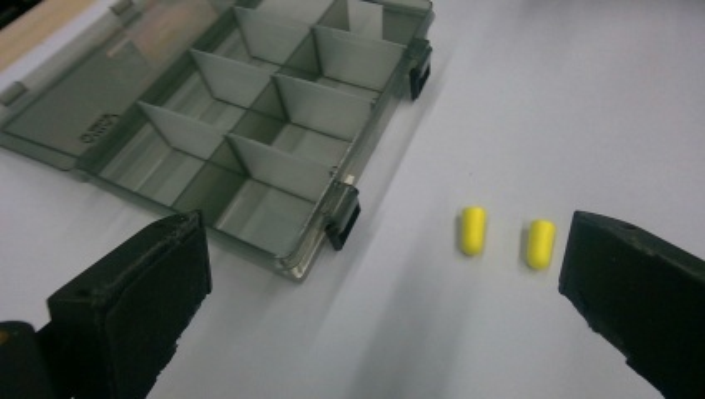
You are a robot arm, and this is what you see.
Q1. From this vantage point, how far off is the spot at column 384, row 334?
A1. Depth: 7.0 inches.

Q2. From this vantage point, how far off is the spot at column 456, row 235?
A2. Depth: 7.9 inches.

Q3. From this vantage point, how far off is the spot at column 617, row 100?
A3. Depth: 9.5 inches.

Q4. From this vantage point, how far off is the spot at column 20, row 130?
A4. Depth: 10.1 inches.

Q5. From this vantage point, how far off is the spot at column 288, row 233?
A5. Depth: 8.0 inches.

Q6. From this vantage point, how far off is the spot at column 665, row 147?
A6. Depth: 8.7 inches.

